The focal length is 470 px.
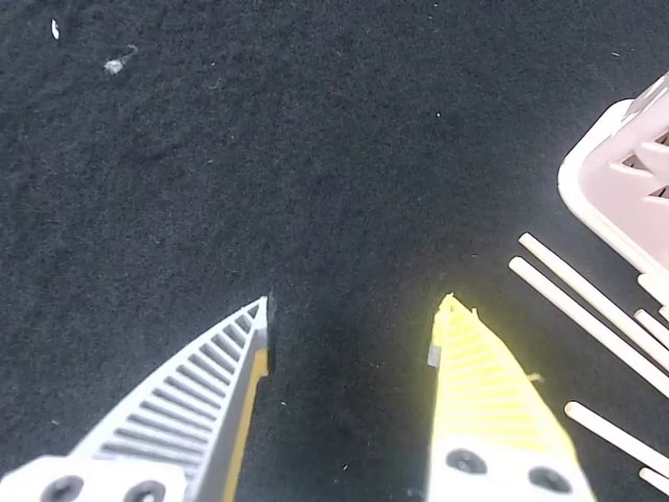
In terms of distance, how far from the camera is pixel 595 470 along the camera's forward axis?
167 millimetres

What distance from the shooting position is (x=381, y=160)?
0.639 ft

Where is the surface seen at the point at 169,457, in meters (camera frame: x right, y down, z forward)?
(-0.025, 0.035, 0.078)

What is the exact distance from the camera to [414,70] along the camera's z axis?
21.3 centimetres

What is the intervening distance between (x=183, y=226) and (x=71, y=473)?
0.361 feet

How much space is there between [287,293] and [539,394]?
0.099 meters

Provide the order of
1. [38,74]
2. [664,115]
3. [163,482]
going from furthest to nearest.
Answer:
[38,74]
[664,115]
[163,482]

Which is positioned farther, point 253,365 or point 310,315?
point 310,315

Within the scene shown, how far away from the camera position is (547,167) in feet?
0.678

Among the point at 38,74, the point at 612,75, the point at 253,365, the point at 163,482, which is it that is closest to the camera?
the point at 163,482

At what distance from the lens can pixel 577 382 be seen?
17.6cm

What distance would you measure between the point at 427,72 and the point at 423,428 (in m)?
0.149

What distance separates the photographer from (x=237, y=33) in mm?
202

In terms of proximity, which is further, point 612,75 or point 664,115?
point 612,75

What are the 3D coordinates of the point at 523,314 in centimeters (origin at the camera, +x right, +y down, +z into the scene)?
(7.7, 2.6, 18.2)

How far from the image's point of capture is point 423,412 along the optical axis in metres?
0.165

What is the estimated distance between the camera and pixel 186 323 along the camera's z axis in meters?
0.161

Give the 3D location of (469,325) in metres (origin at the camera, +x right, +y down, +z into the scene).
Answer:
(0.038, 0.021, 0.123)

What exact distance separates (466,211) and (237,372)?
0.128 metres

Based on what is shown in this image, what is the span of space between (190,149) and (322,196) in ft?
0.175

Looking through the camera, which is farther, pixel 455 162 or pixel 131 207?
pixel 455 162

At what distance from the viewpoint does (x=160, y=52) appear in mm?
193

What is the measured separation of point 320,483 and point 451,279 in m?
0.086
